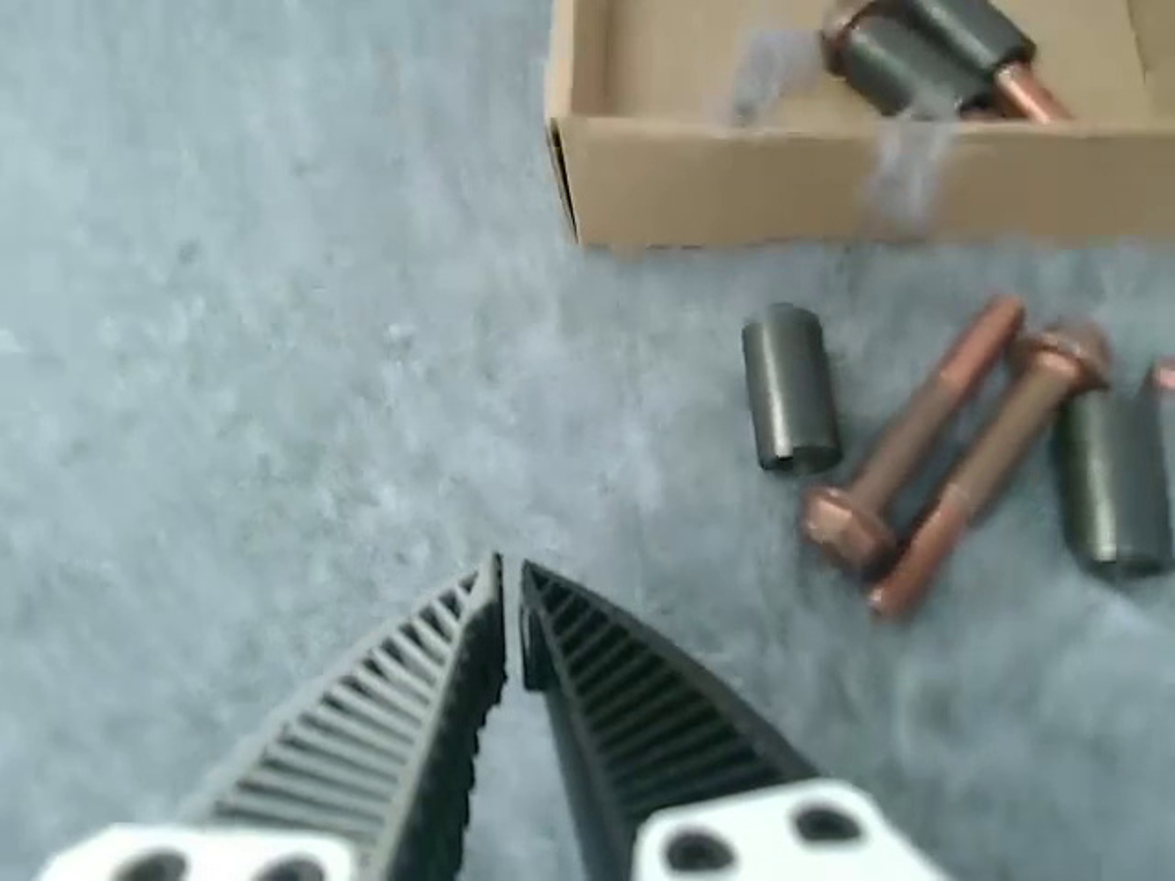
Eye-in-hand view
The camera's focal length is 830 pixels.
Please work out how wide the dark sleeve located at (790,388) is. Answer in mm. 18 mm
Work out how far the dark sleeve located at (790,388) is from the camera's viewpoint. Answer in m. 0.174 m
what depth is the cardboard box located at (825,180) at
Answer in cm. 18.8 cm
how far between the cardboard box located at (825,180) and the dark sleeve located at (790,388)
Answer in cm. 5.1 cm
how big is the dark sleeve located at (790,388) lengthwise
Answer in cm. 3.7 cm
